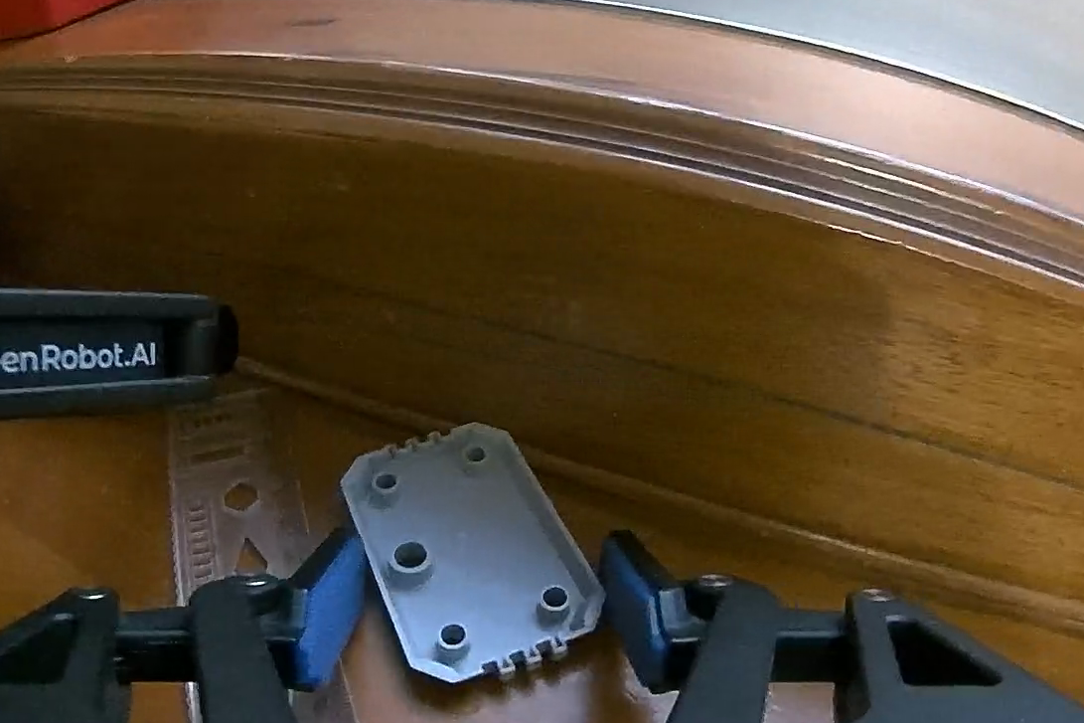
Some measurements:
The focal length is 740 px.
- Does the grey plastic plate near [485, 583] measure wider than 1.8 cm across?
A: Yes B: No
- A
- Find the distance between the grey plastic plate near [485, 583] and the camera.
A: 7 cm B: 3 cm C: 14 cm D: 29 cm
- C
